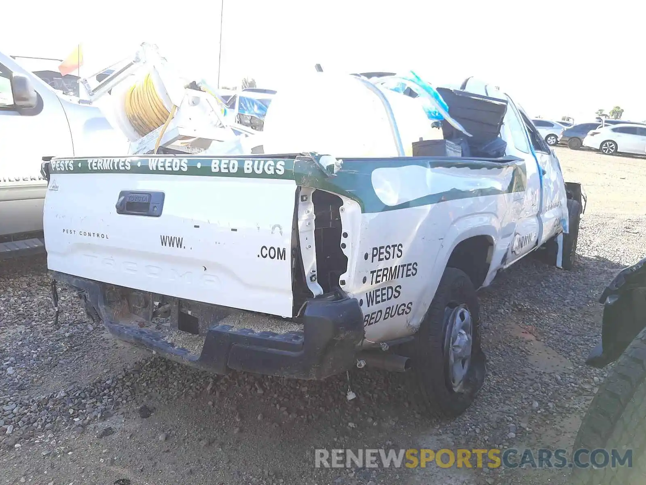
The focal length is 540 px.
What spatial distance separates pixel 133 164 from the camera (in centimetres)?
286

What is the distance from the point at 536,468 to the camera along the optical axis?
2.83 metres

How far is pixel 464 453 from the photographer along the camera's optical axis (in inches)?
116

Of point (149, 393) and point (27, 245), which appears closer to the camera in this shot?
point (149, 393)

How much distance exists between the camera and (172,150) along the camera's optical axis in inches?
198

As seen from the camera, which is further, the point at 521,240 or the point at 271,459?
the point at 521,240

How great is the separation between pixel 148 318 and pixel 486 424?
207 cm

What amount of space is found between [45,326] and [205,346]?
2.44m

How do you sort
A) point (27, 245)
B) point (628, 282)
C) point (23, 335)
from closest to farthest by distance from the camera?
point (628, 282), point (23, 335), point (27, 245)

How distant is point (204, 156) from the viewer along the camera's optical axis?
269 cm

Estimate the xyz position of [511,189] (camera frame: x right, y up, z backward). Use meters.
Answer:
(1.34, 0.38, -3.85)

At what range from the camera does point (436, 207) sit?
9.33 feet

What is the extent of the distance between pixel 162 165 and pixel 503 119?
2615 millimetres

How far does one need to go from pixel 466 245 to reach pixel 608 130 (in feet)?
79.8

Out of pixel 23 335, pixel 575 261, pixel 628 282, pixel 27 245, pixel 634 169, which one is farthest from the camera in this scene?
pixel 634 169

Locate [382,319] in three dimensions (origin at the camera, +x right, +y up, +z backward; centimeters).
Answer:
(29, -38, -265)

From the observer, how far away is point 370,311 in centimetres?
254

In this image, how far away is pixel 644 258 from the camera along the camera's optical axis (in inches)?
98.6

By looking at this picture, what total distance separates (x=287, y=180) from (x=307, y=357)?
78 cm

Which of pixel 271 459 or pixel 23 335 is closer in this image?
pixel 271 459

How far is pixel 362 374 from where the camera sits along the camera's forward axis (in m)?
3.67

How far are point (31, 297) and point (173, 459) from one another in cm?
286

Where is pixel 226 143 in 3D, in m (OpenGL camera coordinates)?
(-0.81, 0.83, -4.51)
